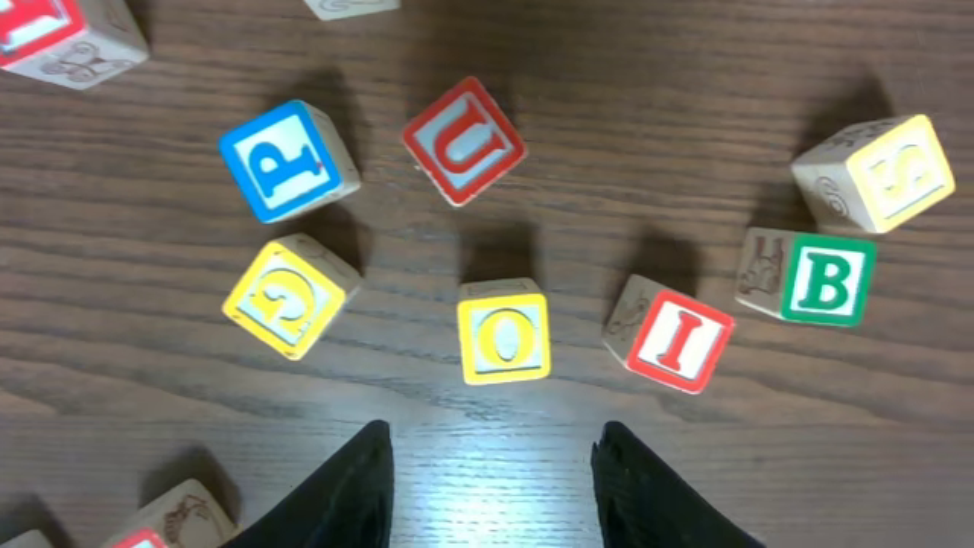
If the wooden cube at (874, 175) were stacked directly on top of the yellow-topped cube at (502, 311), which way would the wooden cube at (874, 175) have to shift sideways in the image: left or right?
(1) left (2) right
-> 1
If the wooden cube at (874, 175) were exchanged with the big red-framed cube at (461, 137), would the wooden cube at (874, 175) have to travel leftward in the camera's view?
(1) no (2) yes
-> 2
Sliding a ruler held flat across the picture from its top edge downward, which of the wooden cube at (874, 175) or the yellow-topped cube at (502, 311) does the ruler reach first?
(1) the yellow-topped cube (2) the wooden cube
-> 2
